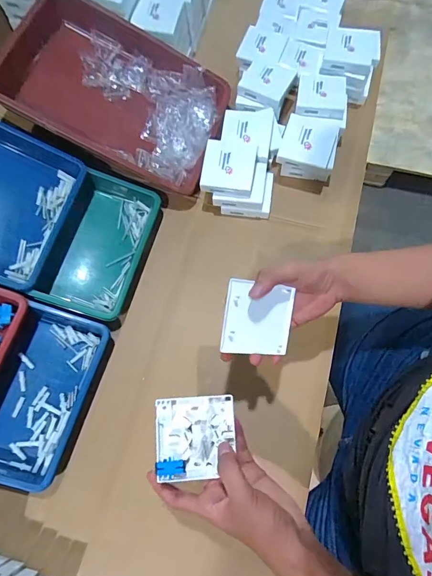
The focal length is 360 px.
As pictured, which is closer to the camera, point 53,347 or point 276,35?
point 53,347

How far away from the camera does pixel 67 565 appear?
451 mm

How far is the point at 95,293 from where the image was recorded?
0.580m

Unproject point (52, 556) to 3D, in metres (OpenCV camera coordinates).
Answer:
(-0.216, 0.355, 0.454)

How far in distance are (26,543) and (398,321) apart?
0.595 metres

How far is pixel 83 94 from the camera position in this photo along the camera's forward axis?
63.6 cm

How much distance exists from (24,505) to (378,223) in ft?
5.113

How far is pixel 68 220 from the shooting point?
0.597m

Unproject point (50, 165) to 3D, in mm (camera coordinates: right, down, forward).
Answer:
(-273, -201, 604)

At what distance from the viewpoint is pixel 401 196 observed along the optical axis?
1.524m

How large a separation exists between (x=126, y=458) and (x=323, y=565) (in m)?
0.340

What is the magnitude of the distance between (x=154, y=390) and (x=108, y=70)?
0.575 m

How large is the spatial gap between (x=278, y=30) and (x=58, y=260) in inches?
24.76

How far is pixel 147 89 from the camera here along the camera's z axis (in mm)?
684

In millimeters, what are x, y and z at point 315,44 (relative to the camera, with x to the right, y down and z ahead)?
(196, -477, 727)

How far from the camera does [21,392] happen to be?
515 millimetres

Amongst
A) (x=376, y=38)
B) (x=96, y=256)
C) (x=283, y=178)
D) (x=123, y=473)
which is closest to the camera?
(x=123, y=473)

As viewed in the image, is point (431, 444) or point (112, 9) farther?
point (112, 9)

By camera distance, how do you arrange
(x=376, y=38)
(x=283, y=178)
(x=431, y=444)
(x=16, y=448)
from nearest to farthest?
(x=431, y=444)
(x=16, y=448)
(x=283, y=178)
(x=376, y=38)

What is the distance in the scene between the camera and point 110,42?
2.185ft

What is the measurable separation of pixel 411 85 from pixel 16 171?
1696 mm

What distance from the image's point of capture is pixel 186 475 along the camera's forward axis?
1.235 feet
